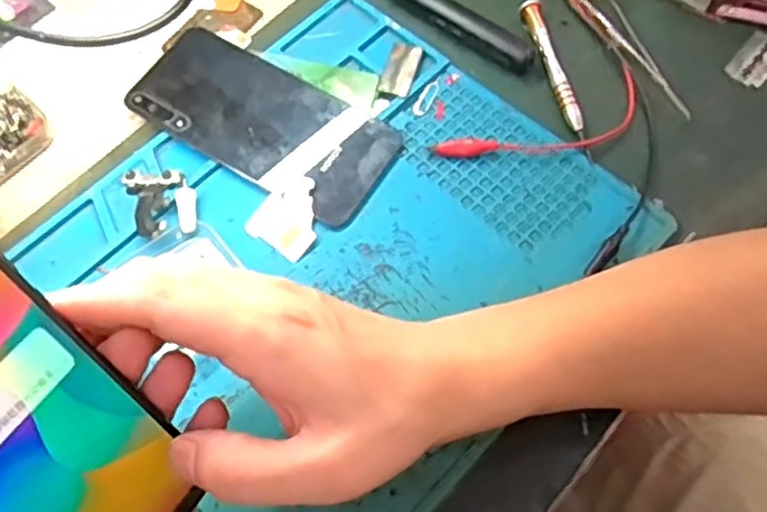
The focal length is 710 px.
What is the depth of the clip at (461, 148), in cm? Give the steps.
Endpoints: (430, 151), (500, 147)
Actual span ≈ 4.0 cm
Apparent span = √((500 − 430)² + (151 − 147)²) = 70 px
Distance from the camera = focal length × actual span ÷ apparent span = 710 × 4.0 ÷ 70 = 40.6 cm
